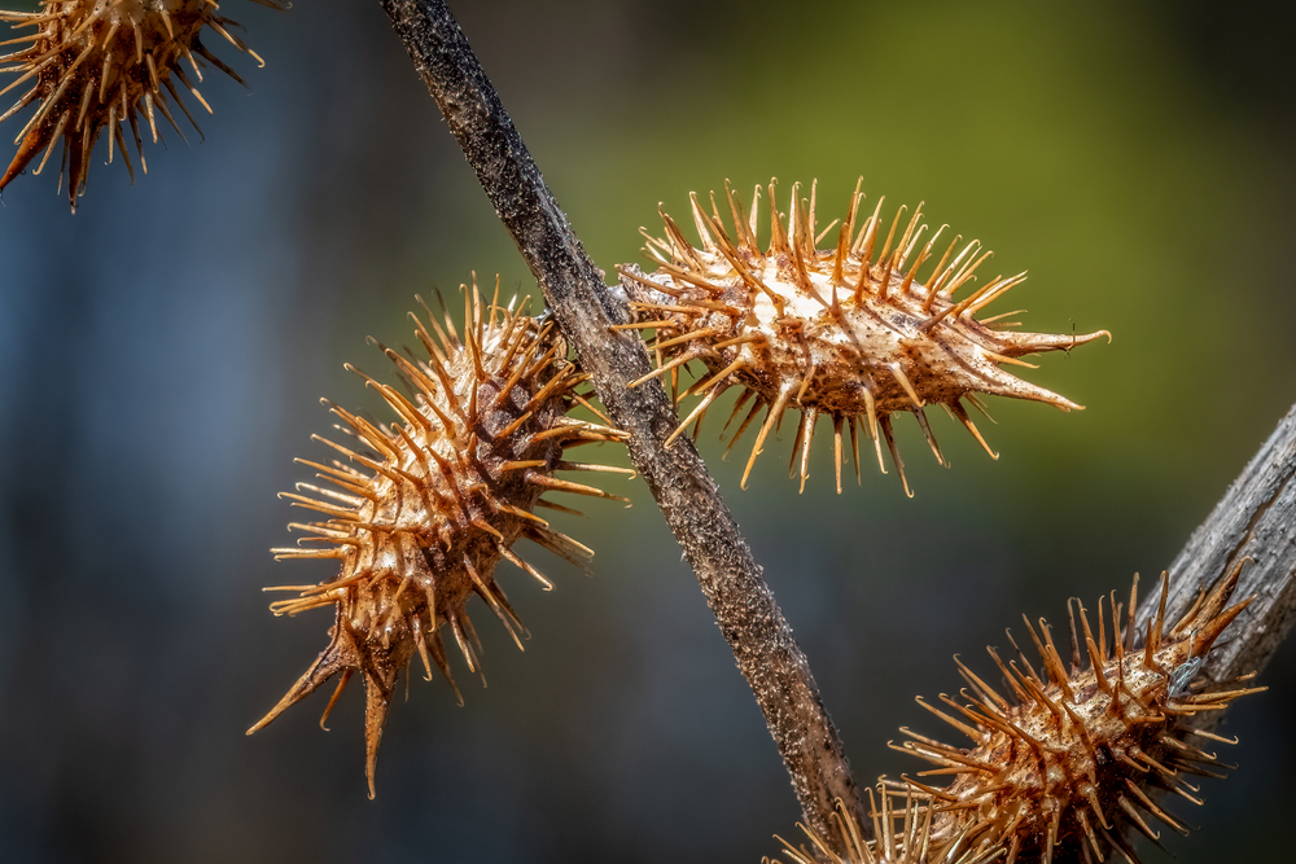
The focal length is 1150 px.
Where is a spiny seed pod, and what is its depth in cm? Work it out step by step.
Location: (438, 501)
Opposite edges: (325, 715), (535, 323)
Span in the image = sqrt((535 - 325)^2 + (715 - 323)^2) = 445 px
True span: about 2.3 cm
Distance = focal length * true span / span in the image = 1150 * 2.3 / 445 = 5.9 cm
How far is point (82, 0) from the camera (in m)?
0.05
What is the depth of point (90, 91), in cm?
5.3
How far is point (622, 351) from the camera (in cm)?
6.2
